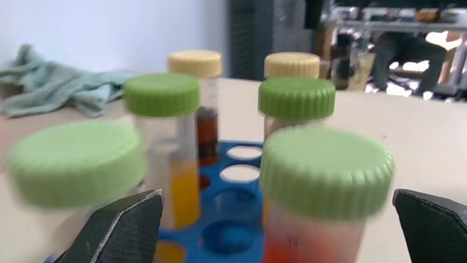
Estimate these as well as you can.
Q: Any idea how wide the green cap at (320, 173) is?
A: 0.034 m
